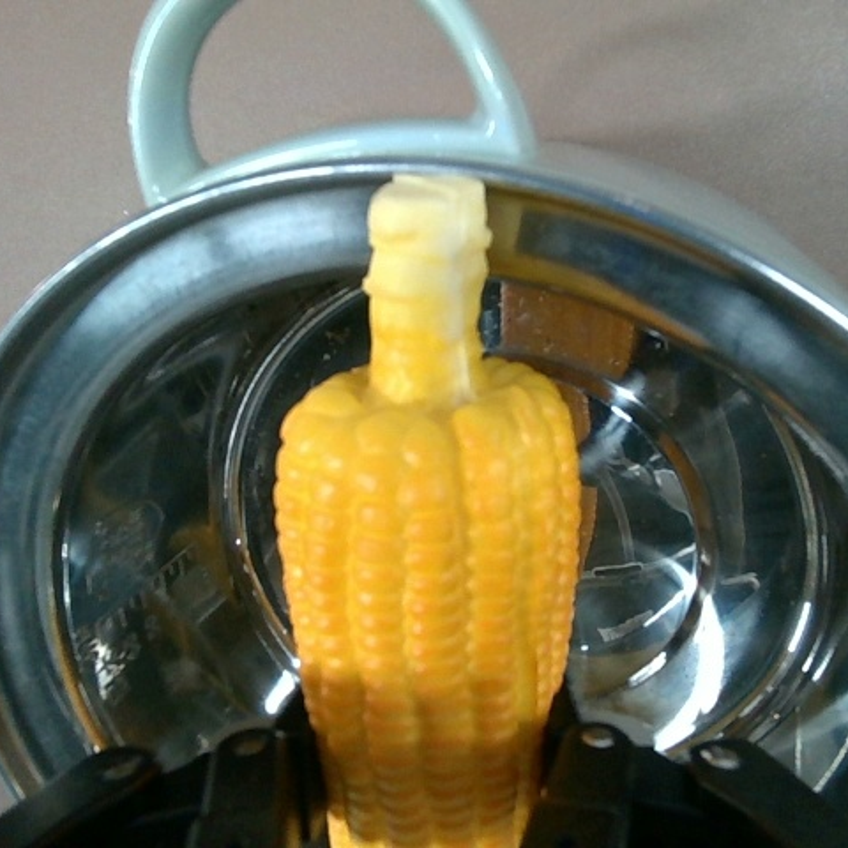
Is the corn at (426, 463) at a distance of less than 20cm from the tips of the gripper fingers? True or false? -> true
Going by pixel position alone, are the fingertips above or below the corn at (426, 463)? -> below
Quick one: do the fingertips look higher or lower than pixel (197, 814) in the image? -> higher
